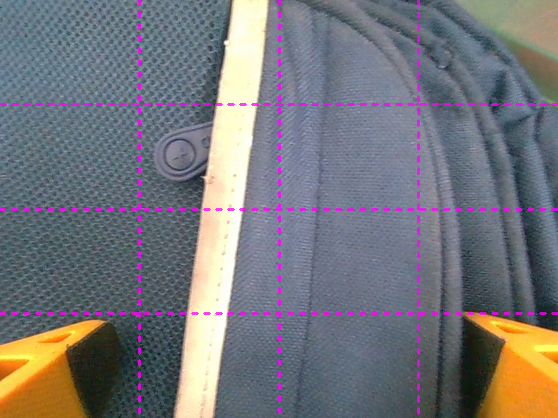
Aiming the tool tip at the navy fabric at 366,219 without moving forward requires 2 centimeters to the right and 3 centimeters up.
